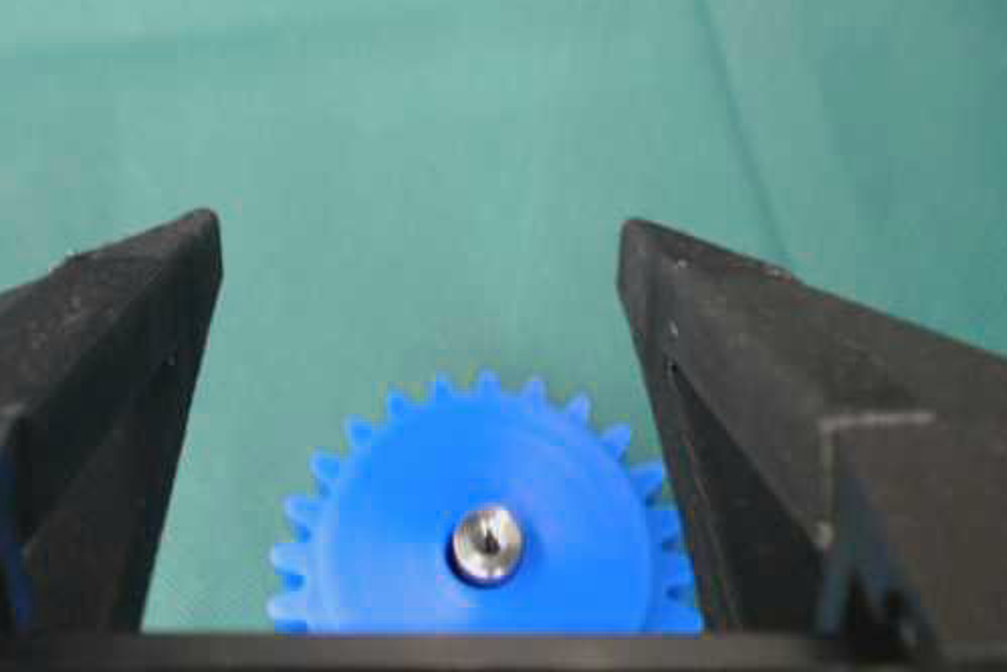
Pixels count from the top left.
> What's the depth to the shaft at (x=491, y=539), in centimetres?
22.6cm.
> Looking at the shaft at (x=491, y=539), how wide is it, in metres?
0.013m.
